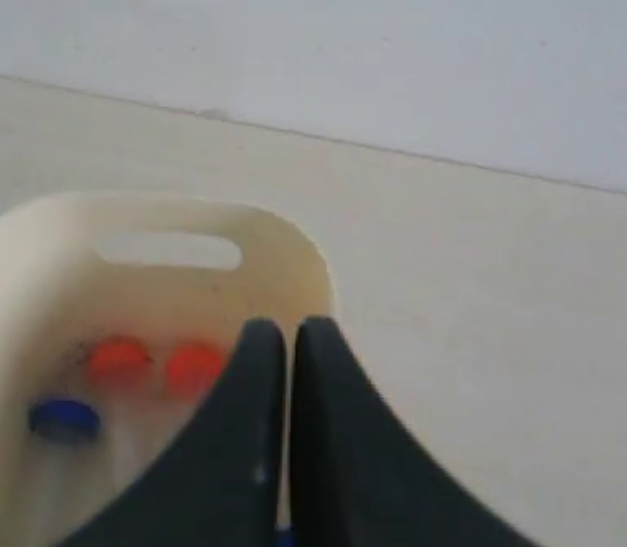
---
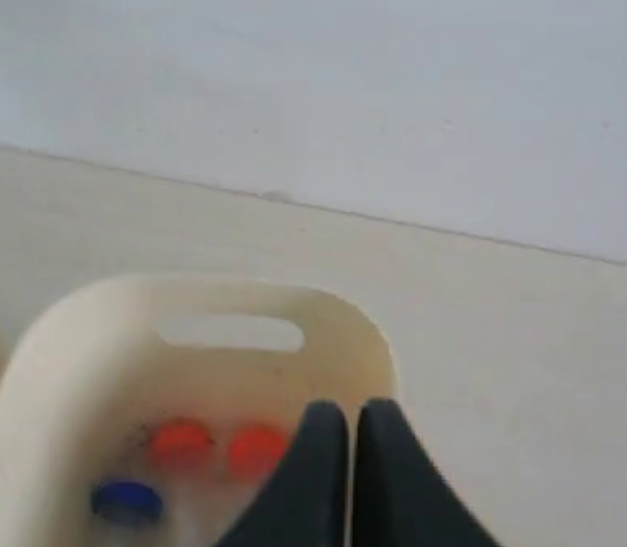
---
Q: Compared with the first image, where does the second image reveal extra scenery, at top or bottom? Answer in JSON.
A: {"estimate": "top"}
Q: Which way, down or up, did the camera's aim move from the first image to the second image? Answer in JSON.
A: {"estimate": "up"}
